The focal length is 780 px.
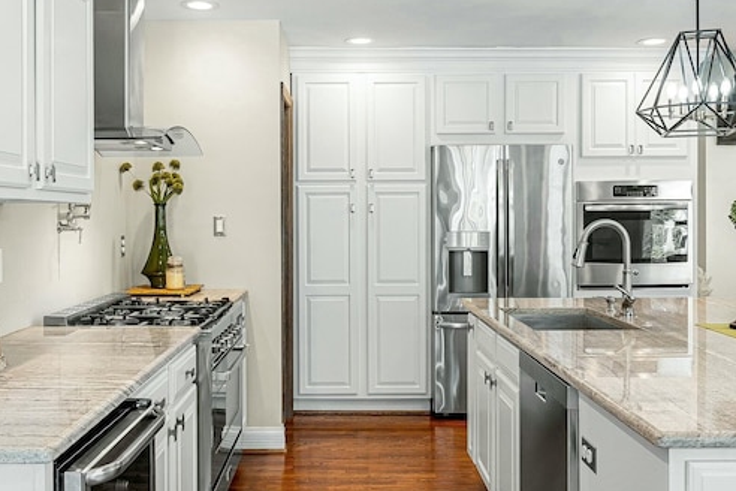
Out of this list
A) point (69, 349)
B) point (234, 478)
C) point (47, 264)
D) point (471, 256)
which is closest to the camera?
point (69, 349)

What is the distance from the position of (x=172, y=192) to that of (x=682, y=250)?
3299 mm

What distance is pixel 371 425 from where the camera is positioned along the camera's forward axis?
4967mm

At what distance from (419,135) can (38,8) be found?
3.29 metres

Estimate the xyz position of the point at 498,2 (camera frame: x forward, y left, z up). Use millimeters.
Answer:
(4067, -686, 1274)

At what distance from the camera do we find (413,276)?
520cm

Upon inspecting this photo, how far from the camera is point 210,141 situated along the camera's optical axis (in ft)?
14.3

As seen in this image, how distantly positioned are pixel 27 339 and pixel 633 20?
3610mm

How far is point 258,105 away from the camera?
4.33 m

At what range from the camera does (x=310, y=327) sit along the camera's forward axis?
516cm

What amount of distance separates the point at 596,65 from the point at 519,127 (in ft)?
2.19

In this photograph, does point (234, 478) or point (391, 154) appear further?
point (391, 154)

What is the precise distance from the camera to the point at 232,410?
372 centimetres

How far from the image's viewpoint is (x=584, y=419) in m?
2.11

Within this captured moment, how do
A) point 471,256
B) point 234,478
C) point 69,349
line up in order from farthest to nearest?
1. point 471,256
2. point 234,478
3. point 69,349

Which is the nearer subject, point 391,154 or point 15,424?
point 15,424

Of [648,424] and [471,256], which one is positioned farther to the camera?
[471,256]

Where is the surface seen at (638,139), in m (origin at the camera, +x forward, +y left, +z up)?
(5.24, -1.81, 0.71)

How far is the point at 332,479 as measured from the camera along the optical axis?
393 cm

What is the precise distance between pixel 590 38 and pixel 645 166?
989 mm

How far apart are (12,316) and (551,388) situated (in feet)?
6.17

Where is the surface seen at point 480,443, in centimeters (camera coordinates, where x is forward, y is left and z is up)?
(347, -50, -88)

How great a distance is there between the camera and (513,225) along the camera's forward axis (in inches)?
200
